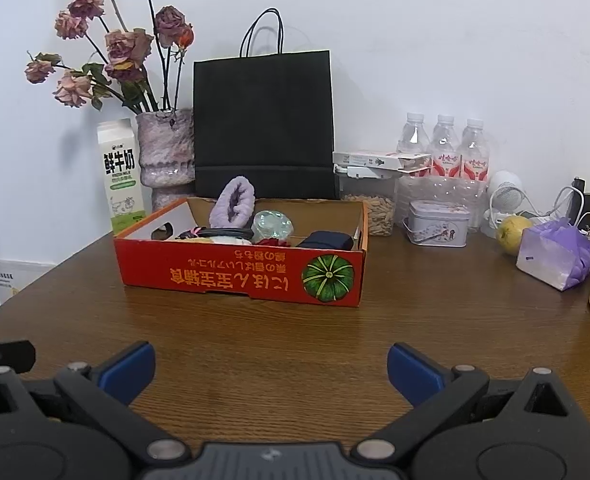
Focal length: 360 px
Question: The surface at (63, 272) — depth? Roughly is fine. Answer in a sentence.
Answer: The surface at (63, 272) lies at roughly 500 millimetres from the camera.

Question: In this picture, how far from the camera is the surface at (480, 53)? Roughly is fine. Answer in a sentence.
Answer: Relative to the camera, the surface at (480, 53) sits at a depth of 575 millimetres.

Question: I'd like the distance from the camera to the surface at (355, 193). Roughly is fine. Answer in a sentence.
Answer: In camera coordinates, the surface at (355, 193) has a depth of 621 millimetres.

